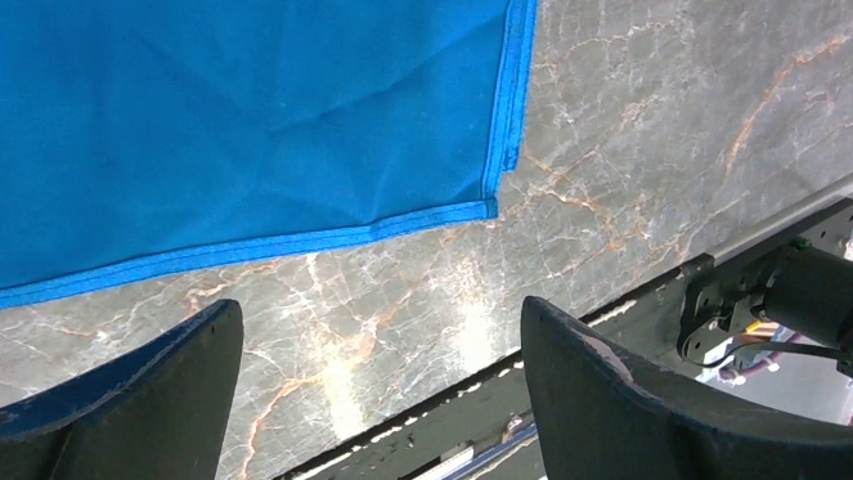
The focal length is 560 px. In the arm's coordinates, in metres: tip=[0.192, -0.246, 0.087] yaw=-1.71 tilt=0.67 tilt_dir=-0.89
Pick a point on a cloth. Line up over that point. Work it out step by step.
Cloth: pixel (137, 106)
Going straight down, the gripper lands at: (283, 220)
Error right in the image ≈ -0.045 m
Error up in the image ≈ 0.047 m
Image right, in the arm's axes = (cos(yaw), sin(yaw)) = (cos(-1.71), sin(-1.71)) = (-0.139, -0.990)
Image up, in the arm's axes = (-sin(yaw), cos(yaw)) = (0.990, -0.139)
Move = error right * image right + error up * image up = -0.045 * (-0.139, -0.990) + 0.047 * (0.990, -0.139) = (0.053, 0.038) m
Goal = tip + move = (0.192, -0.246) + (0.053, 0.038) = (0.245, -0.208) m
Length of the move = sqrt(0.053^2 + 0.038^2) = 0.065 m
Lined up before the move (within 0.02 m)? 0.065 >= 0.02, so no
